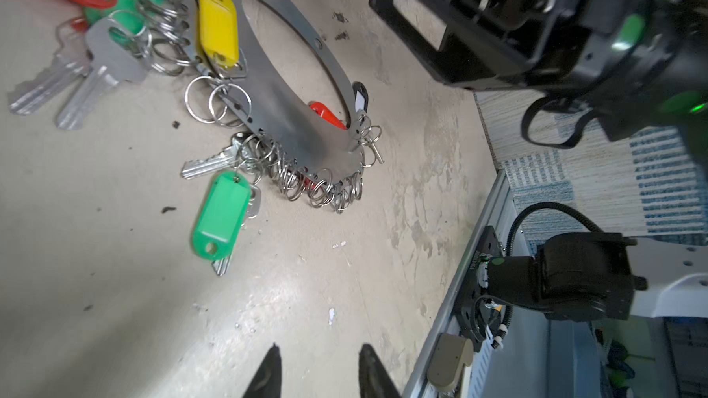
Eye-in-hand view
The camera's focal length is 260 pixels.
Query: If only the right half of the picture were blacked out, would the green tag at <221, 220> be mostly blacked out too?
Result: no
Query: If I nudge the green tag at <221, 220> horizontally to increase its separation from the gripper, does it move left or right?
Result: left
Query: If someone slid the yellow tag at <218, 17> farther out on the gripper's same side, would it move right or left as seen by the camera?
Result: left
Query: Which vertical line of a 3x3 composition grid lies farther from the yellow tag at <218, 17>: right or left?
Result: right
